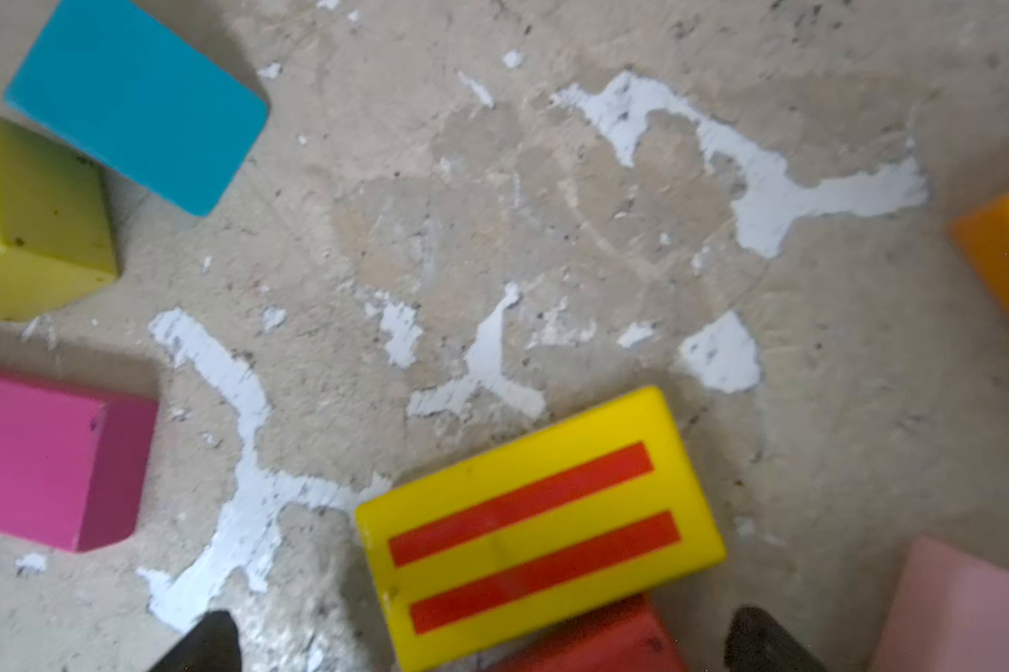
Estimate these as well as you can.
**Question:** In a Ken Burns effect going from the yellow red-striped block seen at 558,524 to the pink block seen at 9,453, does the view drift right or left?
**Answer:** Left

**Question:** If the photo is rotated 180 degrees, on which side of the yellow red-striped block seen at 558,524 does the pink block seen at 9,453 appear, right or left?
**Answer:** Right

